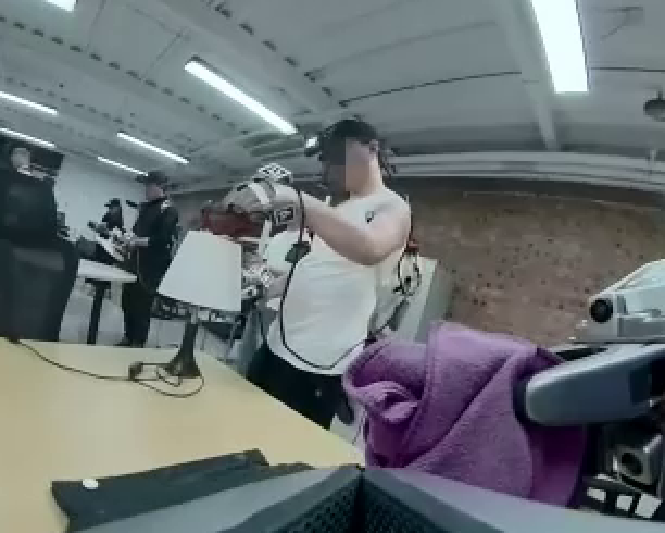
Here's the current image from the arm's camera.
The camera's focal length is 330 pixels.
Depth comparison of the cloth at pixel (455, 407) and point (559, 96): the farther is point (559, 96).
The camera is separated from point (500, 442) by 12.3 cm.
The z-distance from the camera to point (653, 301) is 16.1 cm.
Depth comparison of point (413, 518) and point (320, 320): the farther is point (320, 320).
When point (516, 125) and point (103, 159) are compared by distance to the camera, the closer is point (516, 125).
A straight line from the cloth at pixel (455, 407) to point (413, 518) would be 6.6 cm long.
